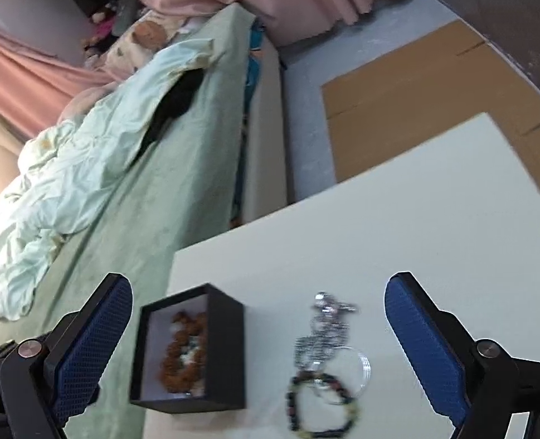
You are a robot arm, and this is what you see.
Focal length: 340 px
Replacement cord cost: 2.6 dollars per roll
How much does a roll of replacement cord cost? It costs 2.6 dollars per roll.
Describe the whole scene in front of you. A white tabletop holds a dark open box with brown beads inside, and next to it lie a shiny silvery piece of jewellery, a dark beaded loop and a thin ring-like band. To the left is what looks like a bed with a pale green cover and rumpled fabric on it. Behind the table there is a grey floor with a flat piece of brown cardboard on it.
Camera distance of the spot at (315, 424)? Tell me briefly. Maybe 0.238m.
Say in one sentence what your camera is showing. A small dark open box and some jewellery sit on a white tabletop beside what looks like a bed, with two blue gripper fingers at the bottom of the view.
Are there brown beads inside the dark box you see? Yes, there are brown beads inside it.
